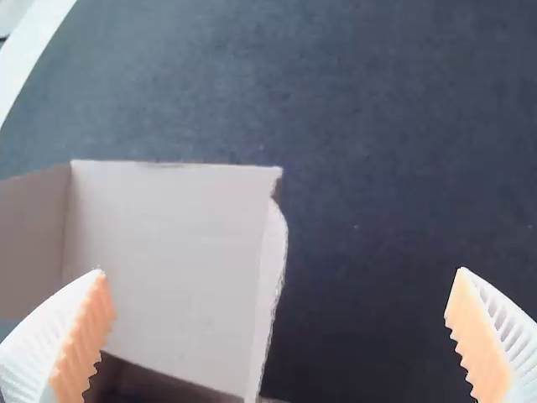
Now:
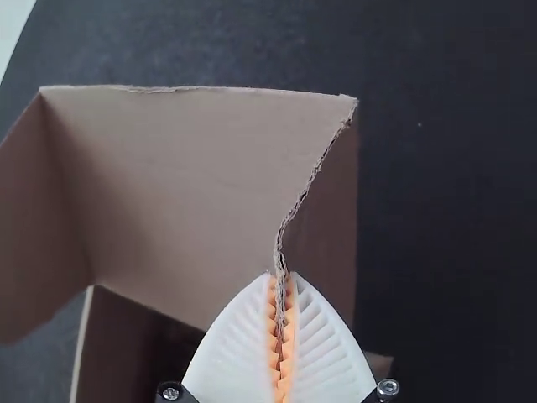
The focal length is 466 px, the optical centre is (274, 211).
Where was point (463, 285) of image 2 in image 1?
[382, 364]
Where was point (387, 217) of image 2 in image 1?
[318, 306]
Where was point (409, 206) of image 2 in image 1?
[338, 296]
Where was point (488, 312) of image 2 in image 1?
[404, 387]
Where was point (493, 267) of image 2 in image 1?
[410, 349]
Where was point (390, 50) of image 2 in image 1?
[336, 161]
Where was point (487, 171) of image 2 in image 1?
[410, 268]
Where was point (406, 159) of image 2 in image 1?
[339, 257]
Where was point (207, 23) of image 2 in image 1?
[181, 124]
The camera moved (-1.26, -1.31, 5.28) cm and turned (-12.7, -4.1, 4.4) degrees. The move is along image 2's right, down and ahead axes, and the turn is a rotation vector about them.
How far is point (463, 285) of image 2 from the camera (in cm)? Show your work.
Match in image 1: (382, 364)
Lens distortion: too large to triangulate
Depth ≈ 26.3 cm
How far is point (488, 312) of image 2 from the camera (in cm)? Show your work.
Match in image 1: (404, 387)
Lens distortion: too large to triangulate
Depth ≈ 25.2 cm
